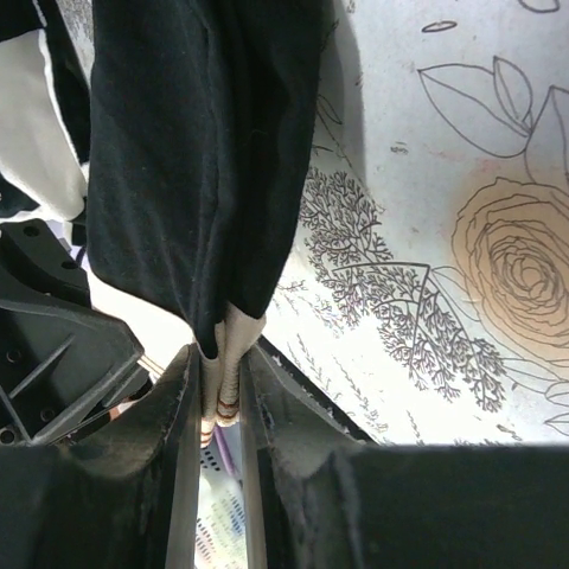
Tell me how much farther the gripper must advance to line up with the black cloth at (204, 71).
44 mm.
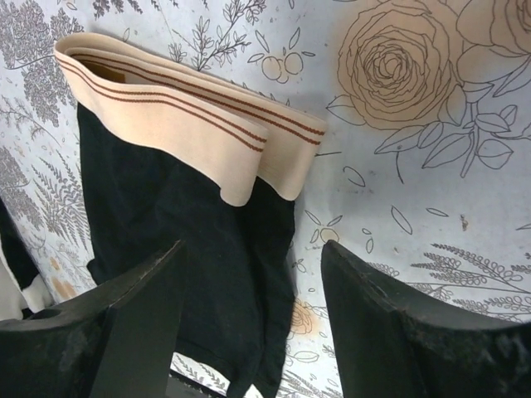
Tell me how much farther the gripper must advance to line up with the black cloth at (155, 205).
56 mm.
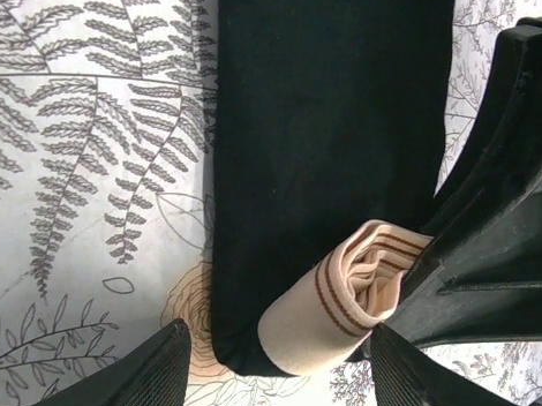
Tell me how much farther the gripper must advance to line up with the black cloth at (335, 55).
77 mm.
